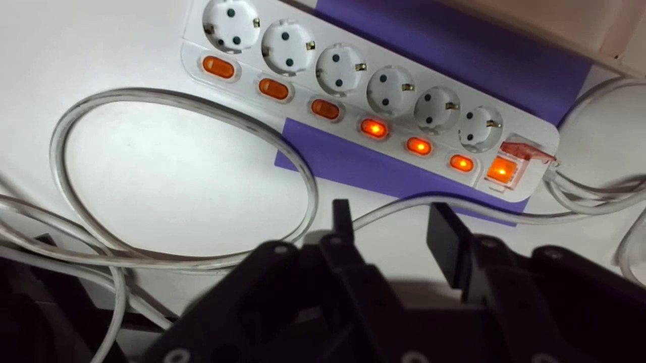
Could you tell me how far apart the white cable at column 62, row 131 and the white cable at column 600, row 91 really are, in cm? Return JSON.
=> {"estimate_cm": 47.3}
